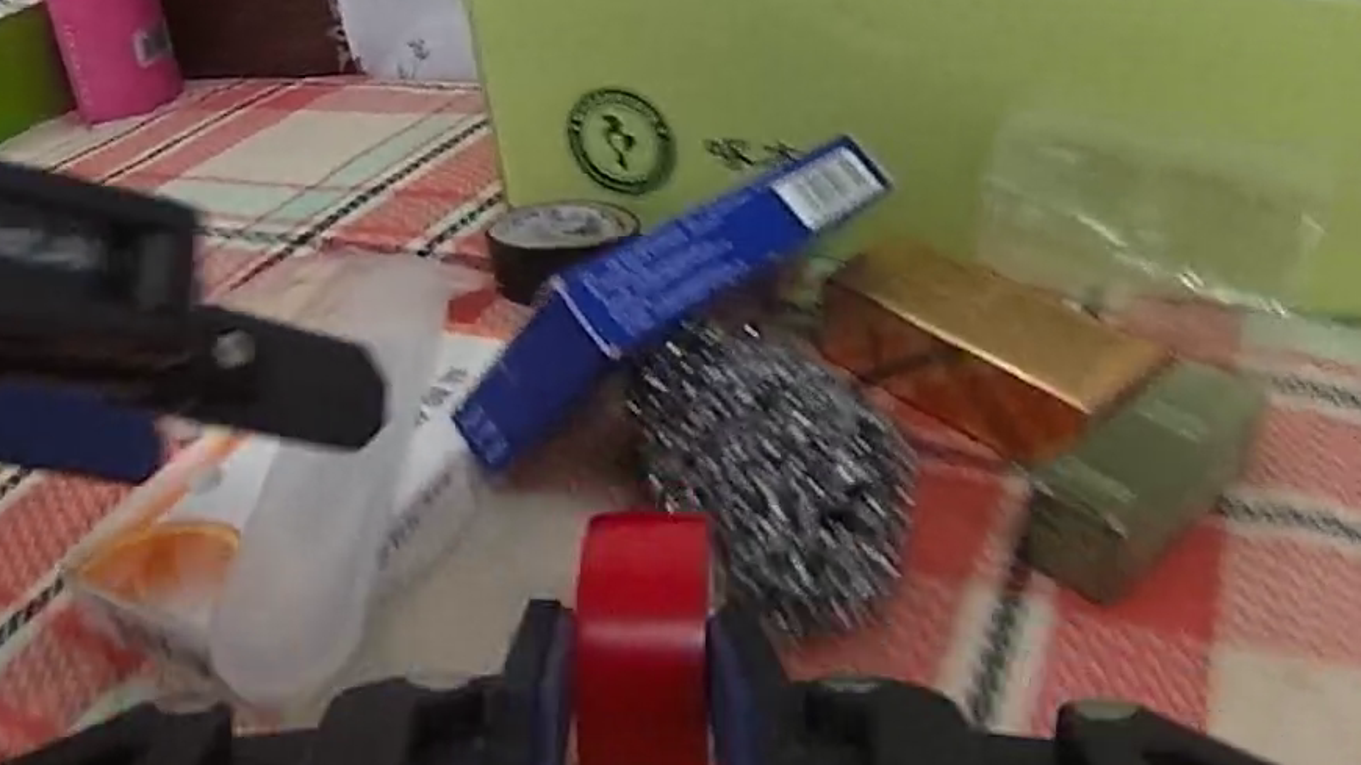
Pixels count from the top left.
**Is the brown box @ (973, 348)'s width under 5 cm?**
Yes

